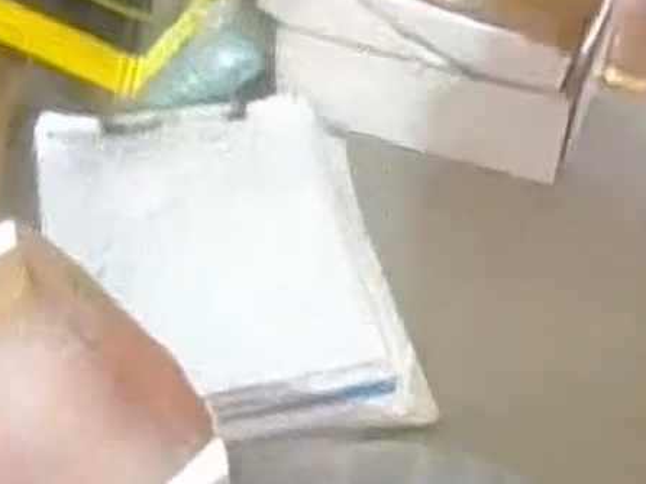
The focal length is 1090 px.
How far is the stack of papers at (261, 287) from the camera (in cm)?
76.7
